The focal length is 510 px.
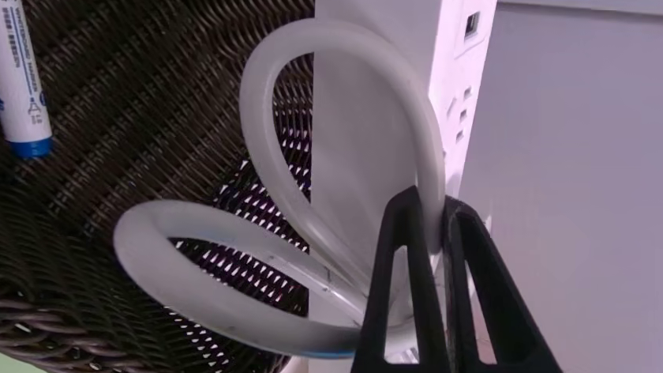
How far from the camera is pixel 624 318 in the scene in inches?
13.28

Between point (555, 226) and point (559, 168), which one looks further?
point (555, 226)

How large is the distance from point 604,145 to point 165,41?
23.1 centimetres

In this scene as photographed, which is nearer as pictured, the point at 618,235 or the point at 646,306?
the point at 618,235

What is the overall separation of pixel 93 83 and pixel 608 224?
281 mm

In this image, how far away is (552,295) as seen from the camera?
1.202ft

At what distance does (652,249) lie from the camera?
273 millimetres

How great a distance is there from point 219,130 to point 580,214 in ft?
0.732

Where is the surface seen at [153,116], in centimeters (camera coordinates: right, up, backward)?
(-9.4, 3.7, -28.7)

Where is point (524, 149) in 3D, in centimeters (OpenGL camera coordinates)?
(10.7, 2.0, -27.3)

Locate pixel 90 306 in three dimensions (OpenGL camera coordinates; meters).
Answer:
(-0.092, -0.047, -0.204)

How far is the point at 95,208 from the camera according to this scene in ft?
0.887

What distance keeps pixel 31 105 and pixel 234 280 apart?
13.0cm

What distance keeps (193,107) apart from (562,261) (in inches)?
10.09

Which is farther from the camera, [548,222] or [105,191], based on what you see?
[548,222]

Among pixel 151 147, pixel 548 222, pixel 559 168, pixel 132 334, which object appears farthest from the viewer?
pixel 548 222

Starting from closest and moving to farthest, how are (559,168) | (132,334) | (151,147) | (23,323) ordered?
(23,323)
(132,334)
(559,168)
(151,147)

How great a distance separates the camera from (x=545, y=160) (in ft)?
0.885

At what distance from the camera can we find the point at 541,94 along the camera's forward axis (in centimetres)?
23.6

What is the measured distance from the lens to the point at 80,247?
0.252m

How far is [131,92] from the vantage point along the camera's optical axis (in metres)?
0.274

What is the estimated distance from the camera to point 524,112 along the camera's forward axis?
0.252m

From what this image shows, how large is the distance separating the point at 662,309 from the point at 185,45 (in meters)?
0.337
